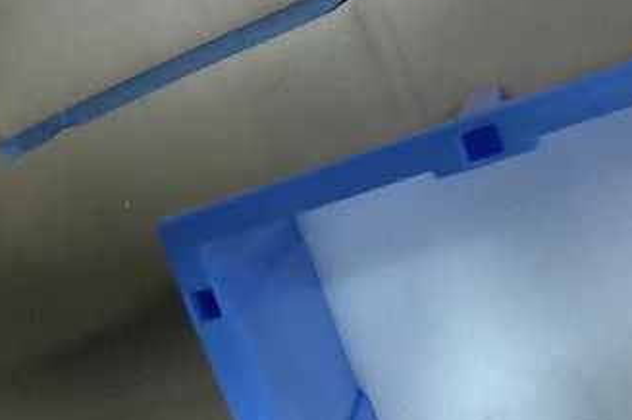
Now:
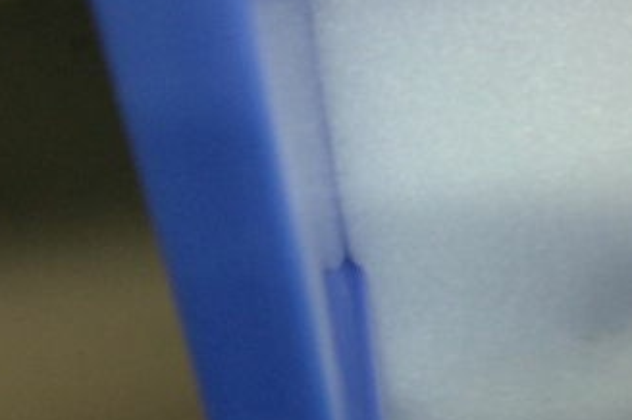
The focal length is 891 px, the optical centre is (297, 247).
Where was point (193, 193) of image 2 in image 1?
moved
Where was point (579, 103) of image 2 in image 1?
out of view
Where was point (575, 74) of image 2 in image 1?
out of view
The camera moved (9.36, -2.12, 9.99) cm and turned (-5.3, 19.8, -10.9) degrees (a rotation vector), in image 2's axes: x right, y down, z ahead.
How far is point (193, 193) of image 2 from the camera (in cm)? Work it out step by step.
In image 1: it moved, so can't triangulate
Depth ≈ 8.0 cm
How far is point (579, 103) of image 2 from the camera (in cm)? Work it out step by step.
In image 1: out of view, so can't triangulate
Depth ≈ 17.8 cm
